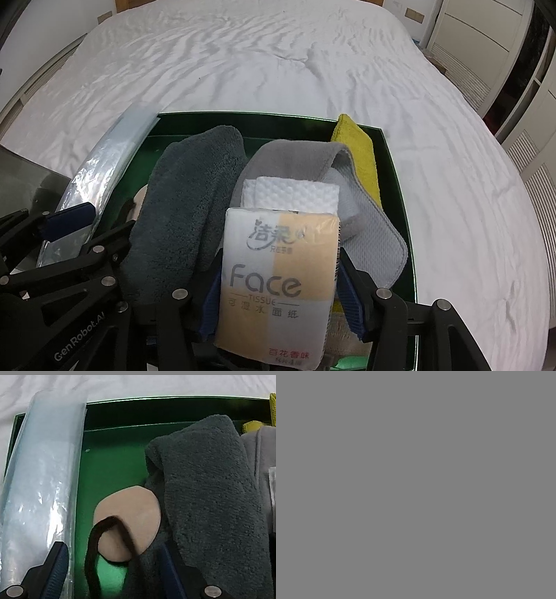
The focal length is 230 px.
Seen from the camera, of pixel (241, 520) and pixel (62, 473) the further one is pixel (62, 473).
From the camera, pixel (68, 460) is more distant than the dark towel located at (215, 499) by 2.4 cm.
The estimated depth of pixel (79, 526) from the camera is 14.4 cm.
